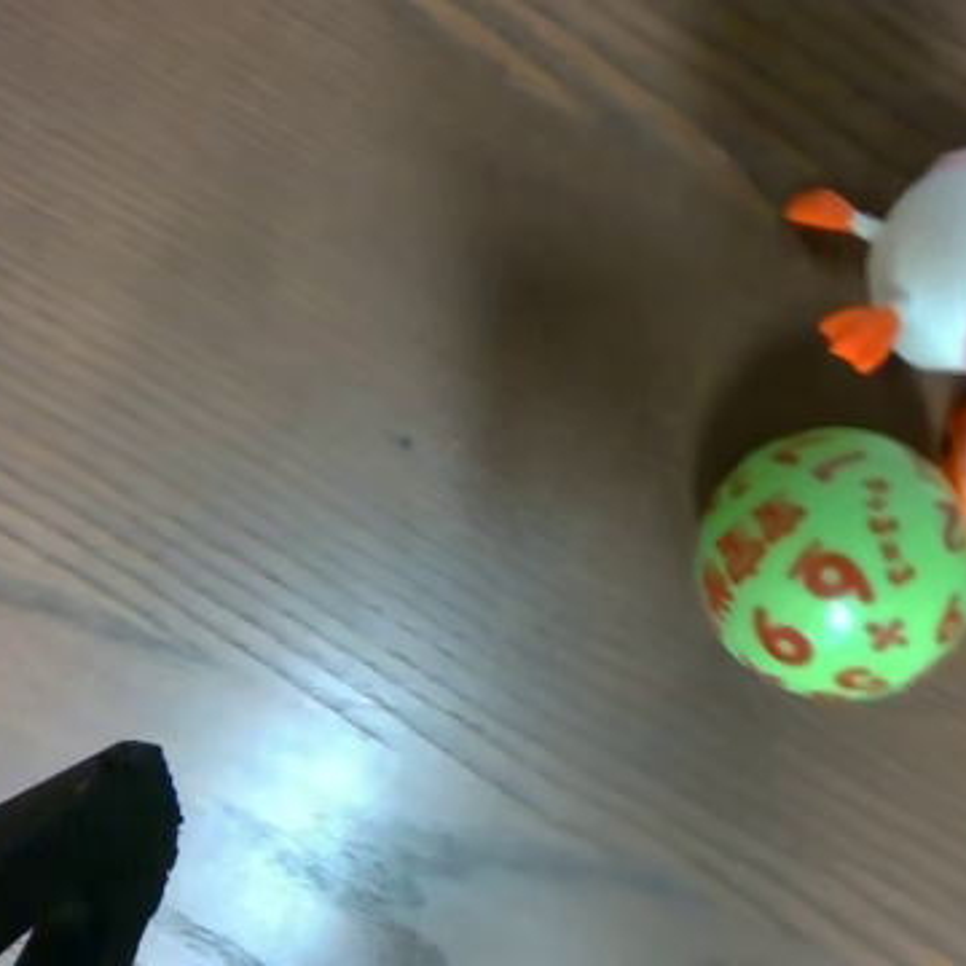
If the green ball were pushed a little toward the right edge of the frame, would it get farther from the centre? Yes.
If this photo were printed mirror-reversed across a two-page spread, which page would the green ball be on, right or left? Left.
